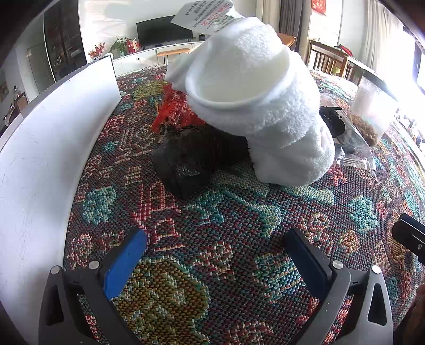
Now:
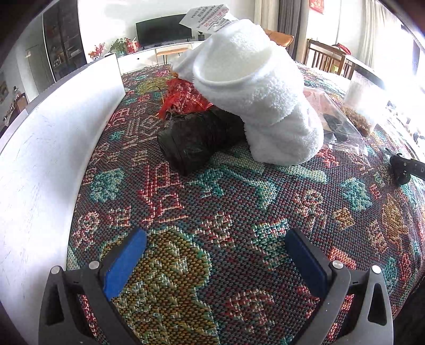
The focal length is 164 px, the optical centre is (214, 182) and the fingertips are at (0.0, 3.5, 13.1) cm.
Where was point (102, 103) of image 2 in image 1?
[95, 110]
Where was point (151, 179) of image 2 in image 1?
[145, 200]
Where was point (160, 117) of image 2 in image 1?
[154, 130]
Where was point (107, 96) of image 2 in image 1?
[101, 103]
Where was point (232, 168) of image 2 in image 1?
[233, 189]
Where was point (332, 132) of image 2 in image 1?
[340, 145]
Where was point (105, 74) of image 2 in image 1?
[99, 78]
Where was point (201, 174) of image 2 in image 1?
[200, 197]
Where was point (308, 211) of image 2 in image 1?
[313, 238]
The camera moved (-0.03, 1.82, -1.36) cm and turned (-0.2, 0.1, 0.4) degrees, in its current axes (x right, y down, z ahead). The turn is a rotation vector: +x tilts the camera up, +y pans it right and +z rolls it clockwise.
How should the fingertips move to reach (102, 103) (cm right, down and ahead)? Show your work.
In image 1: (95, 110)
Lens distortion: too large to triangulate
Depth by eye ≈ 18.0 cm
Right of the camera ≈ -16.6 cm
Down from the camera ≈ -11.8 cm
From the fingertips = (right, down, depth) − fingertips = (-16.6, -11.8, 18.0) − (0.0, 3.5, 13.1) = (-16.6, -15.3, 4.9) cm
Between the fingers? no
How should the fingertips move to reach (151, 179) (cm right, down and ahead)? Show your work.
In image 1: (145, 200)
Lens distortion: too large to triangulate
Depth by eye ≈ 14.0 cm
Right of the camera ≈ -5.7 cm
Down from the camera ≈ -0.3 cm
From the fingertips = (right, down, depth) − fingertips = (-5.7, -0.3, 14.0) − (0.0, 3.5, 13.1) = (-5.7, -3.8, 0.9) cm
Between the fingers? no
